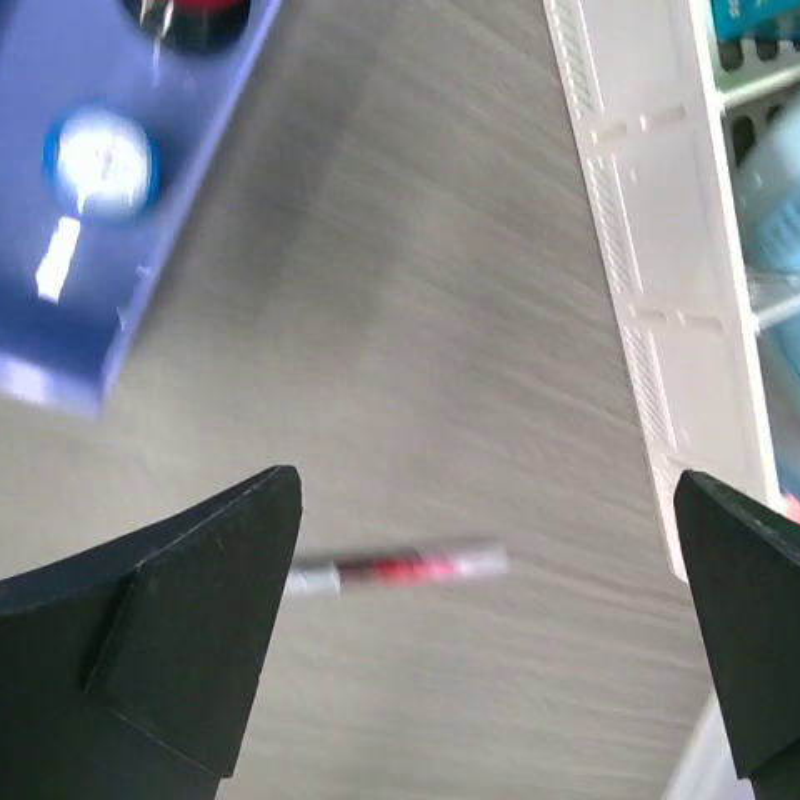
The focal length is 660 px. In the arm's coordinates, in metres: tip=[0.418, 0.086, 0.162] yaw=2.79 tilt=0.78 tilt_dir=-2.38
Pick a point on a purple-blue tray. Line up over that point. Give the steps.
Purple-blue tray: pixel (39, 59)
Spot straight below the gripper: (355, 381)
Offset right in the image ≈ -0.101 m
Offset up in the image ≈ 0.114 m
Image right, in the arm's axes = (cos(yaw), sin(yaw)) = (cos(2.79), sin(2.79)) = (-0.939, 0.344)
Image up, in the arm's axes = (-sin(yaw), cos(yaw)) = (-0.344, -0.939)
Move = offset right × image right + offset up × image up = -0.101 × (-0.939, 0.344) + 0.114 × (-0.344, -0.939) = (0.056, -0.142) m
Goal = tip + move = (0.418, 0.086) + (0.056, -0.142) = (0.474, -0.056) m
Length of the move = √(0.056² + (-0.142)²) = 0.153 m
Lined up already (within 0.02 m)? 0.153 ≥ 0.02, so no
